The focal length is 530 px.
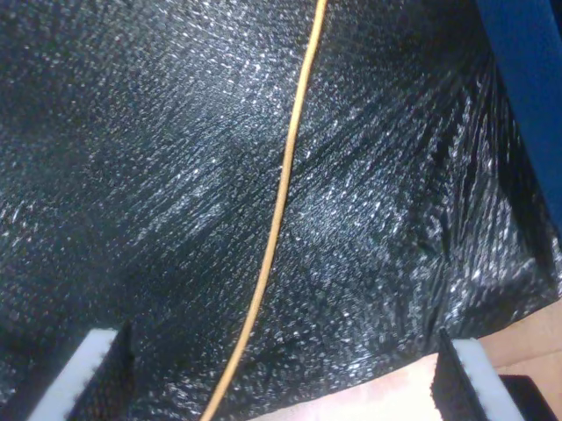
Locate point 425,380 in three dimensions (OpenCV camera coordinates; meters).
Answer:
(0.102, 0.127, 0.398)

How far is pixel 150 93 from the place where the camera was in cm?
40.0

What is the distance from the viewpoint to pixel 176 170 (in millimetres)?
399

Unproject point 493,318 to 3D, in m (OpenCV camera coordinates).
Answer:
(0.149, 0.080, 0.390)

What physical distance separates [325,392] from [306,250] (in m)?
0.10

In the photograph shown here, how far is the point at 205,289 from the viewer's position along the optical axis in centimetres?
39.4

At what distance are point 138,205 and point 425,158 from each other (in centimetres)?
21.5

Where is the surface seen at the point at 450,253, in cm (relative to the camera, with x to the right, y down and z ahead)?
(11.8, 3.2, 38.9)

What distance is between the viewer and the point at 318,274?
1.285 feet

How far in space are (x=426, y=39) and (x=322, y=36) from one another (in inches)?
3.05

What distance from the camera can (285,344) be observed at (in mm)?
391

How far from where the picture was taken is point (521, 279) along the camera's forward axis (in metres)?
0.39

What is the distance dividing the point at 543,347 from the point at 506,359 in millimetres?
29

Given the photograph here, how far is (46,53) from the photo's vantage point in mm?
399

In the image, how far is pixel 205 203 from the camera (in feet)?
1.30

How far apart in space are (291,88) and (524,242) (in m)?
0.20

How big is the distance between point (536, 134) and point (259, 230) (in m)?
0.21

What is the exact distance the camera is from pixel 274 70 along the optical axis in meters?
0.40
